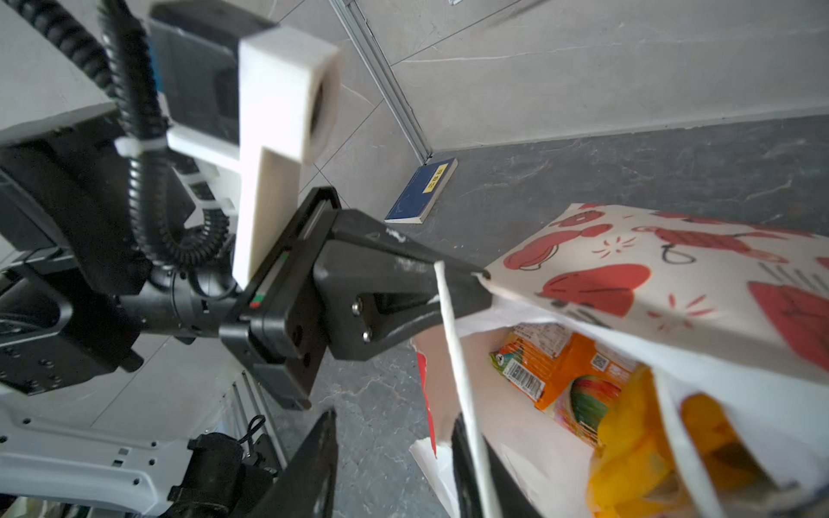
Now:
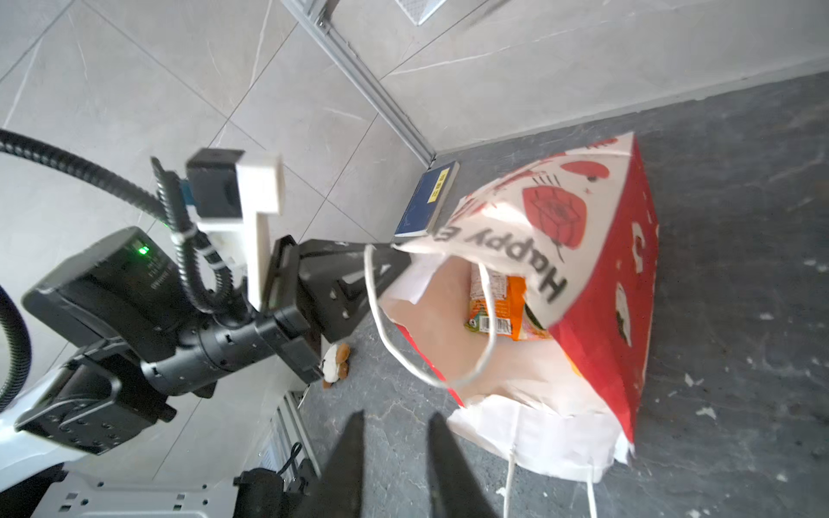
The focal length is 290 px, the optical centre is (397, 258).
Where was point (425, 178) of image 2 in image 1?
[422, 171]
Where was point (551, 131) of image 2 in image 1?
[551, 142]
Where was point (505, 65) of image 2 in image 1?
[519, 71]
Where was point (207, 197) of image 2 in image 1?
moved
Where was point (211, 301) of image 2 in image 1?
moved
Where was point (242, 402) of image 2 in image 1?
[195, 372]
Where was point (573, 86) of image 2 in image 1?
[577, 101]
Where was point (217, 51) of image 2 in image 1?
out of view
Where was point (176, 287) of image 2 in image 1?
moved
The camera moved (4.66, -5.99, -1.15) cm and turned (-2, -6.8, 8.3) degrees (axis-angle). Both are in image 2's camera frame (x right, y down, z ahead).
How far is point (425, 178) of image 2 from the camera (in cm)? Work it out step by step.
Same point in image 1: (422, 171)
Lens distortion: small
Corrected for the turn = (422, 171) rotated by (2, 6.8, -8.3) degrees = (444, 153)
Disparity in y = 153 - 178 = -25 px
Pixels from centre = 153 - 258 = -105 px
Depth = (focal length · move down - pixels from centre · move ahead) / disparity = (290 · (-5.99) - (-105) · (-1.15)) / (-25) = (-1737.1 - 120.75) / (-25) = -1857.85 / (-25) = 74.3 cm
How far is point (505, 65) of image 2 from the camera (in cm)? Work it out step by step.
Same point in image 1: (519, 71)
Lens distortion: small, but non-square pixels can throw off triangulation
Depth ≈ 51.2 cm
